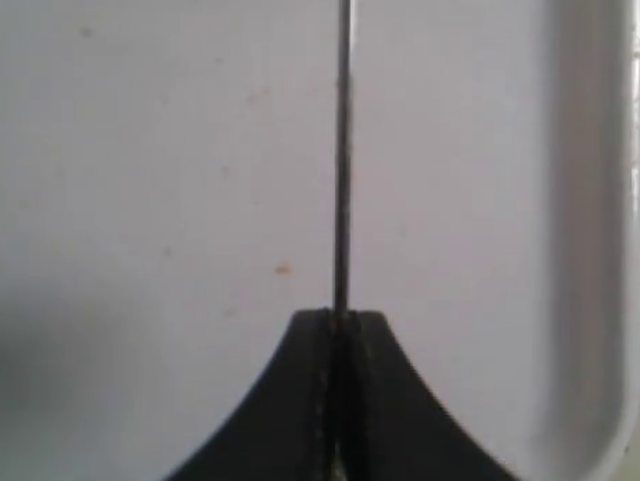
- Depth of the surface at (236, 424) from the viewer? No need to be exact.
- 8 cm
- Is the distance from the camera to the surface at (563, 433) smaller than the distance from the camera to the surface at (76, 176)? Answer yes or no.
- no
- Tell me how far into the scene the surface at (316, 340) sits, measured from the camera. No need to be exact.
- 10 cm
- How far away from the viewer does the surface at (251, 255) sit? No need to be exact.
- 15 cm
